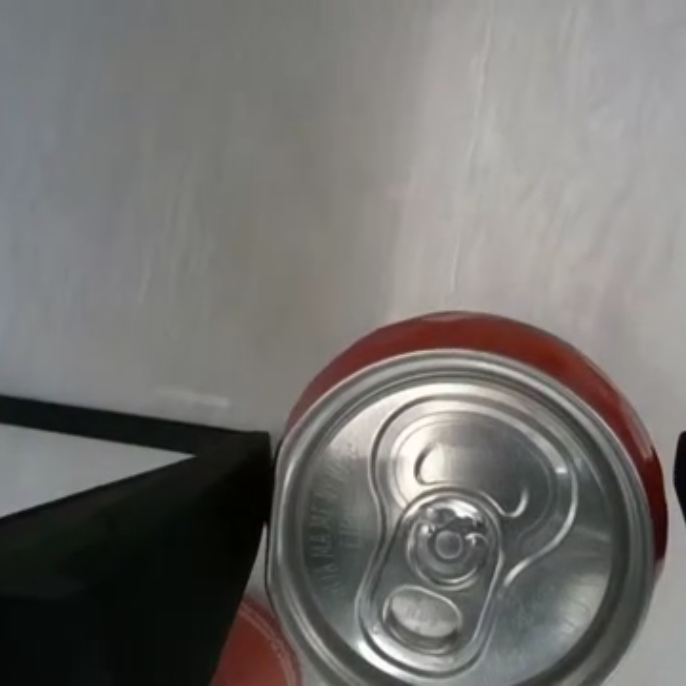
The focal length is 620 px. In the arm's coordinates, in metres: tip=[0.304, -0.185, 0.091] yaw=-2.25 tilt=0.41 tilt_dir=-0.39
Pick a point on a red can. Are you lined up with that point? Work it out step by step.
Red can: pixel (464, 515)
Going straight down, the gripper lands at: (468, 456)
Offset right in the image ≈ 0.001 m
Offset up in the image ≈ -0.006 m
Image right, in the arm's axes = (cos(yaw), sin(yaw)) = (cos(-2.25), sin(-2.25)) = (-0.628, -0.778)
Image up, in the arm's axes = (-sin(yaw), cos(yaw)) = (0.778, -0.628)
Move = offset right × image right + offset up × image up = 0.001 × (-0.628, -0.778) + (-0.006) × (0.778, -0.628) = (-0.005, 0.003) m
Target = tip + move = (0.304, -0.185) + (-0.005, 0.003) = (0.299, -0.182) m
Distance to move = √((-0.005)² + 0.003²) = 0.006 m
Lined up (within 0.02 m)? 0.006 < 0.02, so yes
